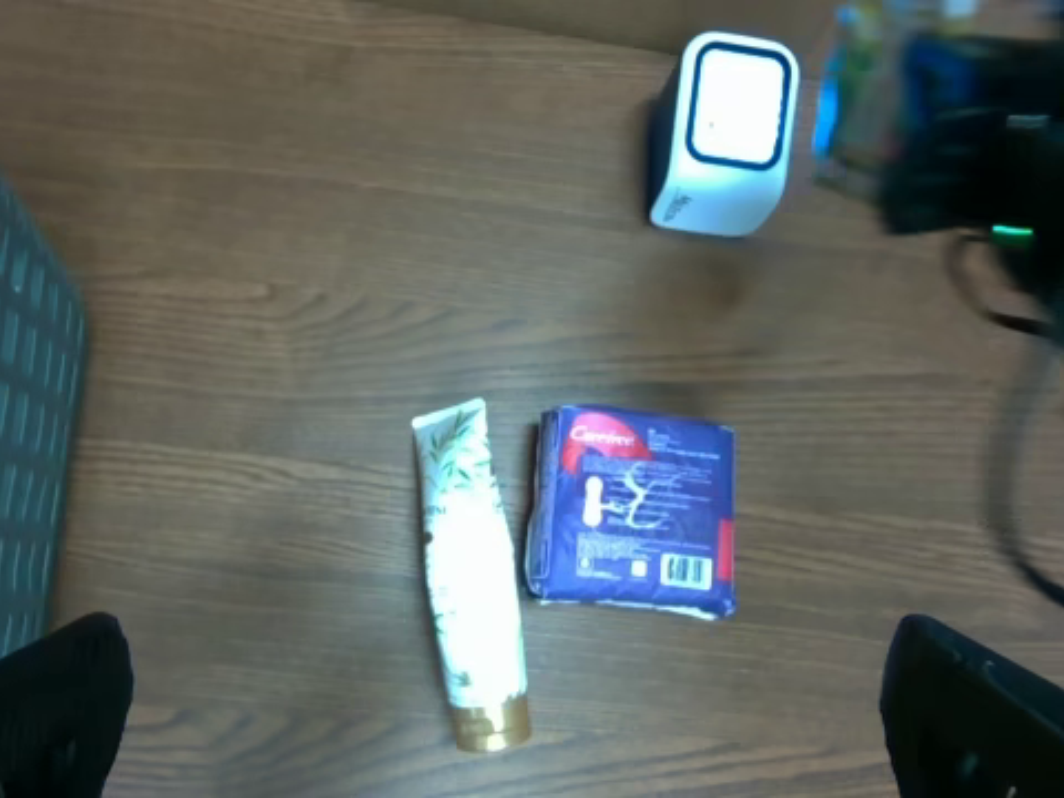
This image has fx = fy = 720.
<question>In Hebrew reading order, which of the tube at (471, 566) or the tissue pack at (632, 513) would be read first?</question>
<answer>the tissue pack</answer>
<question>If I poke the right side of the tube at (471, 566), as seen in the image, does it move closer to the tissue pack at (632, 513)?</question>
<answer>no</answer>
